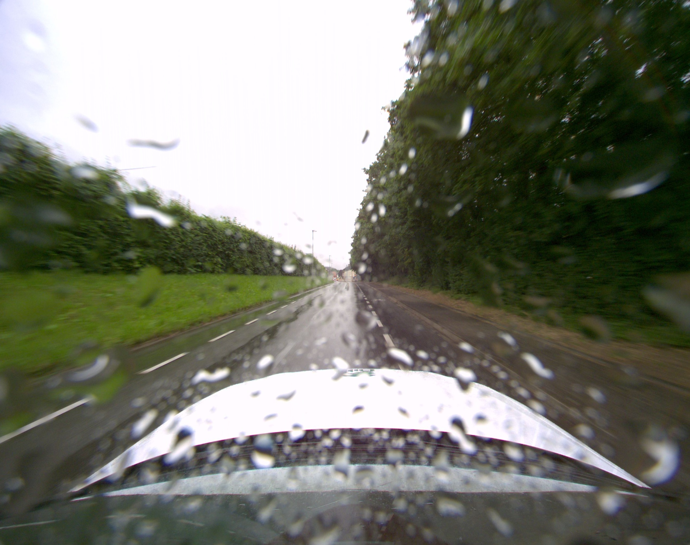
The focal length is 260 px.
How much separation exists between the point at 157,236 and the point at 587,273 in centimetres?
1340

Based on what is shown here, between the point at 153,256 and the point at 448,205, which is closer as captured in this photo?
the point at 448,205

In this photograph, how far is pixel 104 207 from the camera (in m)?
8.14

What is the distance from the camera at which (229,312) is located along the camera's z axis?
9975mm

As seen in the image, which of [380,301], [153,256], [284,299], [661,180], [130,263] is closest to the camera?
[661,180]

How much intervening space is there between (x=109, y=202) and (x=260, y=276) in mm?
13067

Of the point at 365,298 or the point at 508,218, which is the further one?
the point at 365,298

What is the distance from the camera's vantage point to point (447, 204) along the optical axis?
9.40 meters

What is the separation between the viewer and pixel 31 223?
20.6 ft

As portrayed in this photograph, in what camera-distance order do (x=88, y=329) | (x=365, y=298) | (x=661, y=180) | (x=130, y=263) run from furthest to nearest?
(x=365, y=298) > (x=130, y=263) > (x=88, y=329) > (x=661, y=180)

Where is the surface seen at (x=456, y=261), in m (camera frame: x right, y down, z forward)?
(4.65, -0.42, 11.21)

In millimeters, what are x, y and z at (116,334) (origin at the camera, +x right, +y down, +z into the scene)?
(-5006, 1336, 5536)

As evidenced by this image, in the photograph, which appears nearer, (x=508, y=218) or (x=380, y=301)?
(x=508, y=218)

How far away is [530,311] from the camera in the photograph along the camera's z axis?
685 cm

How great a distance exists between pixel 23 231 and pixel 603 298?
1321 cm

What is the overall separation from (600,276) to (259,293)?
47.1 ft

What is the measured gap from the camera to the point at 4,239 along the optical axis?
5865 mm

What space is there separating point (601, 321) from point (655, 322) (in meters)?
0.71

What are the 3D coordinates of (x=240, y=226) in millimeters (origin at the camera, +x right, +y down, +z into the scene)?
(-7464, -3002, 17640)

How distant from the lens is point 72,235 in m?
7.20

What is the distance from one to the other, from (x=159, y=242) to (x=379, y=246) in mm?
18424

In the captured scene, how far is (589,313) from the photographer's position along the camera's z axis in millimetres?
5546

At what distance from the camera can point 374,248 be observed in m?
29.1
